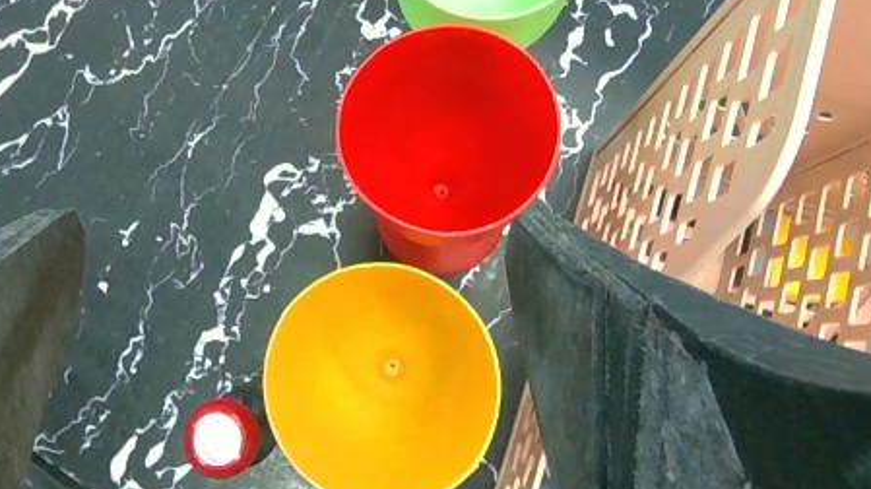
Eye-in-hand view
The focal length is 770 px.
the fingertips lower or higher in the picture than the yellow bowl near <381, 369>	higher
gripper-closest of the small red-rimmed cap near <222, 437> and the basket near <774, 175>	basket
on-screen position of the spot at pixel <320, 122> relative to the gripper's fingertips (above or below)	above
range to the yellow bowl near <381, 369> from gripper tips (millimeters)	244
